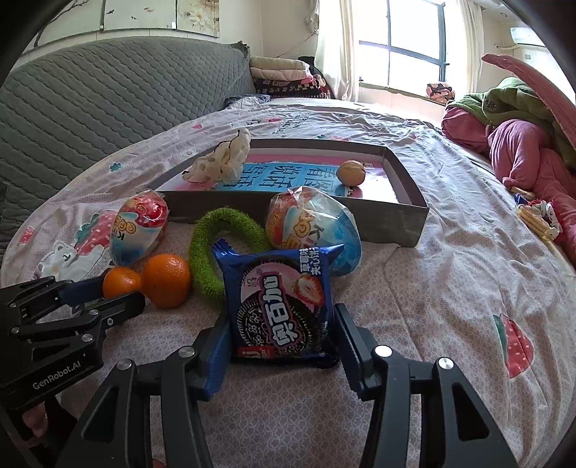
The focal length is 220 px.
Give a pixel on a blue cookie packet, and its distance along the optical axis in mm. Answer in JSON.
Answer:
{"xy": [279, 306], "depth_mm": 101}

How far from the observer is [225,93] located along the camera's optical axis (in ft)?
3.78

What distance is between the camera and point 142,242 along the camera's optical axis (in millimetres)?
156

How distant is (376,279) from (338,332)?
0.223 feet

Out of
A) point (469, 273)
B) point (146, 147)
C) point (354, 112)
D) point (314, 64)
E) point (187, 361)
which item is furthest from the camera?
point (314, 64)

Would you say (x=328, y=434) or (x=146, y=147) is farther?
(x=146, y=147)

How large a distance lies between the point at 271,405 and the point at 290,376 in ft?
0.06

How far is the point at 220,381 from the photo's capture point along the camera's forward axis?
7.5 centimetres

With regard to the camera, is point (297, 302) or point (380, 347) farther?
point (297, 302)

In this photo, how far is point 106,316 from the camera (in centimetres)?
10.3

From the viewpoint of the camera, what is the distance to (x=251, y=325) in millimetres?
100

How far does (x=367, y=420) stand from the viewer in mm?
81

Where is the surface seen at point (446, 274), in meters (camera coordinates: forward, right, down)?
(0.143, 0.129, 0.018)

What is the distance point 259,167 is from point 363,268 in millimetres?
234

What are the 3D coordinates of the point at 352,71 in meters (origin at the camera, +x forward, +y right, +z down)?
(1.836, 0.773, -2.100)

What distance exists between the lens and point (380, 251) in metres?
0.17

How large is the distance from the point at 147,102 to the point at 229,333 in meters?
1.04

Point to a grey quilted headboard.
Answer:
[107, 94]

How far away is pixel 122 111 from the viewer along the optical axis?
1.795ft
